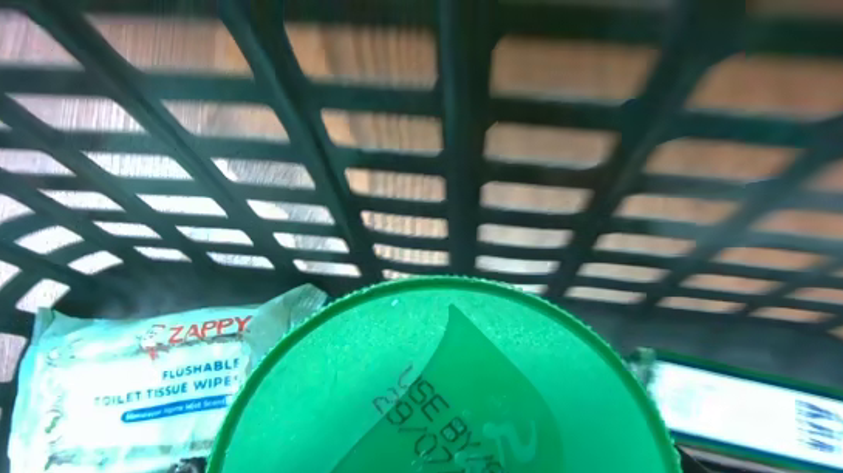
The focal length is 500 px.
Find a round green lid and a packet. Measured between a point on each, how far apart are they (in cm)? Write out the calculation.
Round green lid: at (443, 430), depth: about 7.2 cm
Packet: at (130, 384), depth: about 18.7 cm
Offset across the image: about 12.1 cm
Depth offset = 18.7 - 7.2 = 11.5 cm
Distance = sqrt(offset across the image^2 + depth offset^2) = sqrt(12.1^2 + 11.5^2) = 16.7 cm
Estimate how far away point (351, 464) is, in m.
0.072
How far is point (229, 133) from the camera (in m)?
0.120
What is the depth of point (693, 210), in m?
0.125
